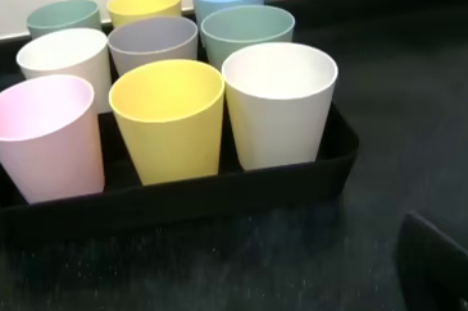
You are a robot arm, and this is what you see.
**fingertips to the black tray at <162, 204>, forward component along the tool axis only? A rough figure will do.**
About 0.14 m, forward only.

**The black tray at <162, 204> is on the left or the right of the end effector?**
Left!

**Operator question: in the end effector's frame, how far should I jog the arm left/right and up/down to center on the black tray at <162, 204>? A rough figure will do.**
Move 0.02 m left and 0.10 m down.

